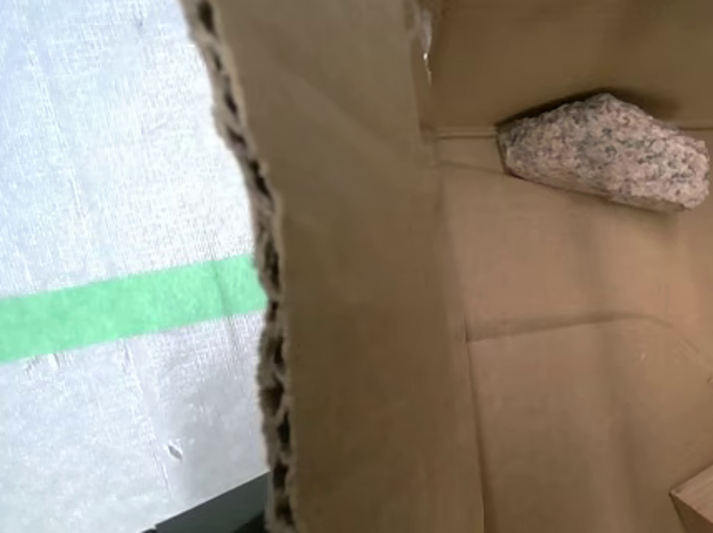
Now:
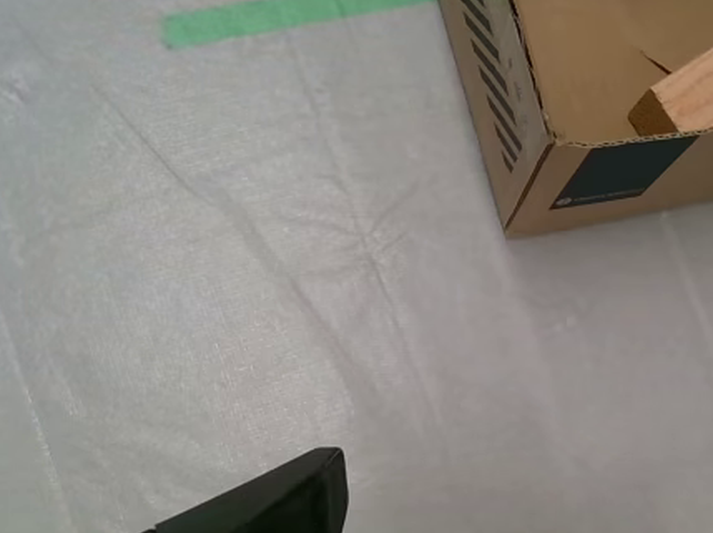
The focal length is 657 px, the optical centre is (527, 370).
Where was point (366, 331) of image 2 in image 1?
out of view
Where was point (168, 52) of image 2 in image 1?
out of view
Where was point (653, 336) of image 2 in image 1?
out of view
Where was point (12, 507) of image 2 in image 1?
out of view
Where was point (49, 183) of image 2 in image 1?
out of view
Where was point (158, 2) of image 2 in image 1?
out of view
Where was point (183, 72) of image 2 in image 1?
out of view
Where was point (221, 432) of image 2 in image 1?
out of view
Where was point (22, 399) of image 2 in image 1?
out of view
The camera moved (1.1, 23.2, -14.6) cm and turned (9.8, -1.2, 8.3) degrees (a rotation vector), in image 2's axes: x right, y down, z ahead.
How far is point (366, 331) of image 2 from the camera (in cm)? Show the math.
In image 1: out of view, so can't triangulate
Depth: about 33.9 cm
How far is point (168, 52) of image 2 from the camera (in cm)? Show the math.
In image 1: out of view, so can't triangulate
Depth: about 33.7 cm
